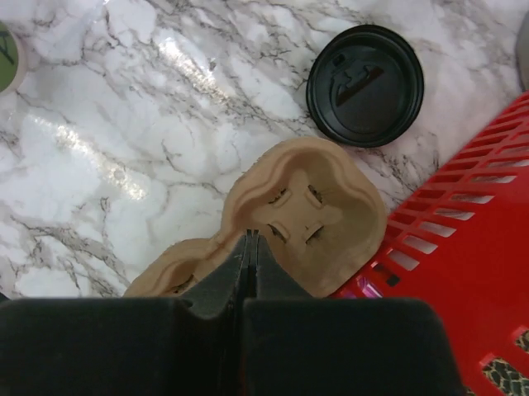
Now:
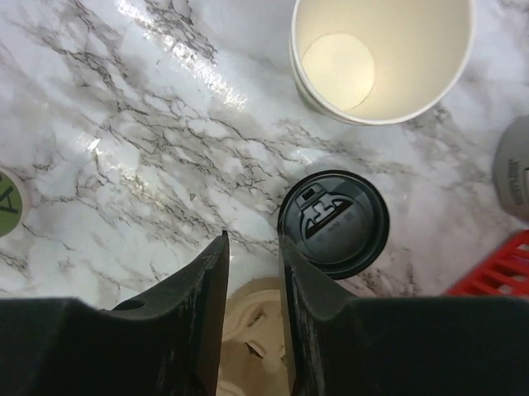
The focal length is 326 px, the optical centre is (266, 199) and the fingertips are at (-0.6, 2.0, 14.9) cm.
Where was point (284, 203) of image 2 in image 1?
[311, 75]
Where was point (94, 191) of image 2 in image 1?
[103, 55]
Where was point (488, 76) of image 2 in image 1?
out of view
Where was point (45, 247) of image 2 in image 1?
[41, 120]
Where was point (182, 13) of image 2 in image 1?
out of view
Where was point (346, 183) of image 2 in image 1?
[378, 49]
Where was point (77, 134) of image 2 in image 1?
out of view
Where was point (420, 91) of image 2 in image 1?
out of view
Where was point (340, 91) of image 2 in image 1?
out of view
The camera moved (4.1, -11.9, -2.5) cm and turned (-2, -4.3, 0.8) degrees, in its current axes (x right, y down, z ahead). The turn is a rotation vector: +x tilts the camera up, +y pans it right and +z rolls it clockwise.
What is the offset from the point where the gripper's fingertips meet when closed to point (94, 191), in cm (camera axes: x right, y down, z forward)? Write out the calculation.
Same point in image 1: (103, 55)
Lens distortion: small
Without the rotation = (103, 55) rotated by (2, 4.3, -0.8) degrees = (128, 48)
Shift in y = 48 - 191 = -143 px
Pixels from centre = 48 - 199 = -151 px
Depth = (focal length · move down - pixels from centre · move ahead) / shift = (326 · (-11.9) - (-151) · (-2.5)) / (-143) = (-3879.4 - 377.5) / (-143) = -4256.9 / (-143) = 29.8 cm
Right of the camera ≈ -15.9 cm
Down from the camera ≈ -0.7 cm
Offset = (right, down, depth) - fingertips = (-15.9, -0.7, 29.8) - (-0.6, 2.0, 14.9) = (-15.3, -2.7, 14.9) cm
Would the fingertips close on that exact spot? no
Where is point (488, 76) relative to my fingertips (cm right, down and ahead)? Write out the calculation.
Same point in image 1: out of view, so can't triangulate
Depth ≈ 27.8 cm
Right of the camera ≈ 19.3 cm
Down from the camera ≈ -10.7 cm
Offset = (right, down, depth) - fingertips = (19.3, -10.7, 27.8) - (-0.6, 2.0, 14.9) = (19.9, -12.7, 12.9) cm
Would the fingertips close on that exact spot? no
